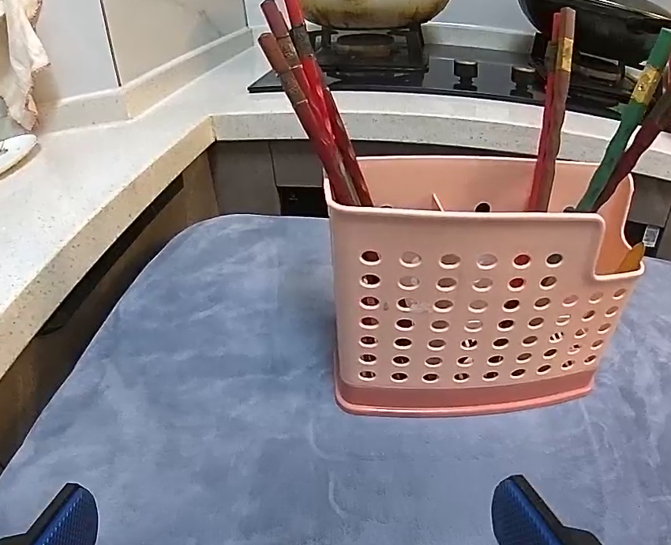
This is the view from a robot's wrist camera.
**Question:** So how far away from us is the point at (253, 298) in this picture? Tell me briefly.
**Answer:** Estimated at 39.9cm.

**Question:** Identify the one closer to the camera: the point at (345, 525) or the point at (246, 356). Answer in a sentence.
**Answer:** The closer one is the point at (345, 525).

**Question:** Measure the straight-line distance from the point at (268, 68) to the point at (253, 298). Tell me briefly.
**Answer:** About 64.1cm.

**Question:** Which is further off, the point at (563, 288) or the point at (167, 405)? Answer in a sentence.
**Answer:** The point at (167, 405) is deeper.

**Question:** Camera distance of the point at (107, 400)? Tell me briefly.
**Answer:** About 31.2cm.

